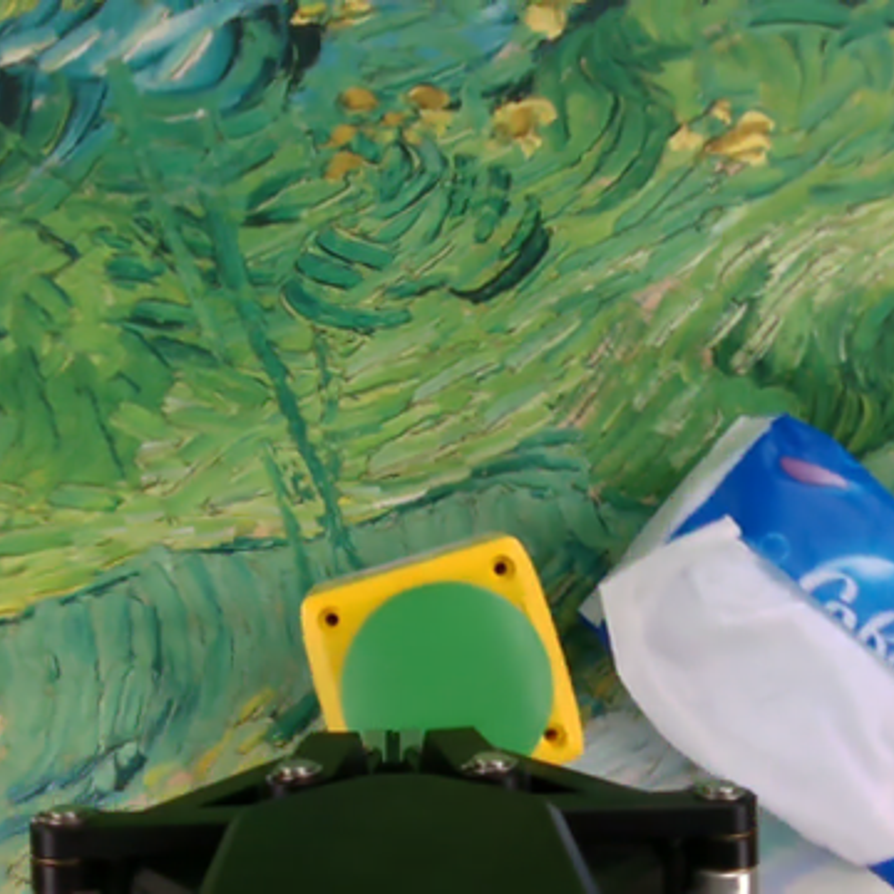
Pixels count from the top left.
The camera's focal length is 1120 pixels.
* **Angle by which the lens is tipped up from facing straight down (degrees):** 4
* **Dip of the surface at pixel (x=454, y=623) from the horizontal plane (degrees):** 8
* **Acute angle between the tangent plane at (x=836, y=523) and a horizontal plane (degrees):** 9
